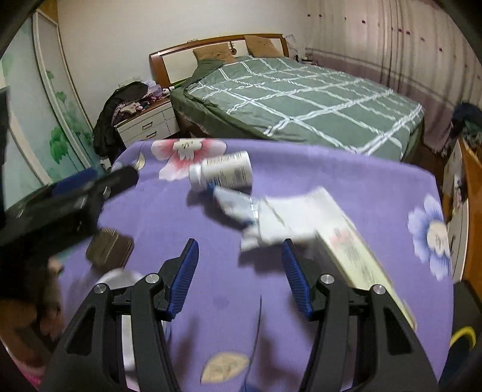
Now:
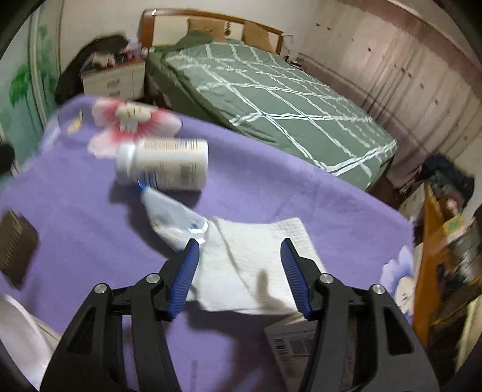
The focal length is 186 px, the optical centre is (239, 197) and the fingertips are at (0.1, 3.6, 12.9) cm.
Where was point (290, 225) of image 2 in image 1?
[318, 193]
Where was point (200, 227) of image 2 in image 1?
[255, 203]
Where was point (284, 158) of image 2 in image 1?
[304, 149]
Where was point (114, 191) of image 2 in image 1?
[190, 197]
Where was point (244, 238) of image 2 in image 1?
[285, 206]
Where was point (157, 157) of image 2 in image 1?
[217, 168]
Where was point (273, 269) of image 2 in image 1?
[308, 222]
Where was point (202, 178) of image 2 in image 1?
[249, 175]
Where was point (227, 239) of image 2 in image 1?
[273, 208]
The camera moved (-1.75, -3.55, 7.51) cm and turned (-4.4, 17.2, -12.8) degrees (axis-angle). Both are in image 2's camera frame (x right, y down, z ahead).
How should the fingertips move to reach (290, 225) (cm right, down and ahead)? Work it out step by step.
Match in image 1: (318, 193)
Lens distortion: small
Corrected for the turn = (318, 193) rotated by (4.4, -17.2, 12.8) degrees = (259, 190)
Disparity in y = 190 - 225 = -35 px
Pixels from centre = 190 - 197 = -7 px
Depth = (focal length · move down - pixels from centre · move ahead) / disparity = (186 · (-3.55) - (-7) · 7.51) / (-35) = (-660.3 - (-52.57)) / (-35) = -607.73 / (-35) = 17.4 cm
Right of the camera ≈ 4.9 cm
Down from the camera ≈ 2.7 cm
Offset = (right, down, depth) - fingertips = (4.9, 2.7, 17.4) - (0.1, 3.6, 12.9) = (4.8, -0.9, 4.5) cm
Is that point where the fingertips would close? no
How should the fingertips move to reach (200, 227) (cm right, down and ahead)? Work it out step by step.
Match in image 1: (255, 203)
Lens distortion: small
Corrected for the turn = (255, 203) rotated by (4.4, -17.2, 12.8) degrees = (199, 186)
Disparity in y = 186 - 227 = -41 px
Pixels from centre = 186 - 197 = -11 px
Depth = (focal length · move down - pixels from centre · move ahead) / disparity = (186 · (-3.55) - (-11) · 7.51) / (-41) = (-660.3 - (-82.61)) / (-41) = -577.69 / (-41) = 14.1 cm
Right of the camera = (x - centre x) · depth / focal length = (200 - 239) · 14.1 / 186 = -3.0 cm
Down from the camera = (y - centre y) · depth / focal length = (227 - 197) · 14.1 / 186 = 2.3 cm
Offset = (right, down, depth) - fingertips = (-3.0, 2.3, 14.1) - (0.1, 3.6, 12.9) = (-3.1, -1.3, 1.2) cm
Is that point where the fingertips would close? maybe
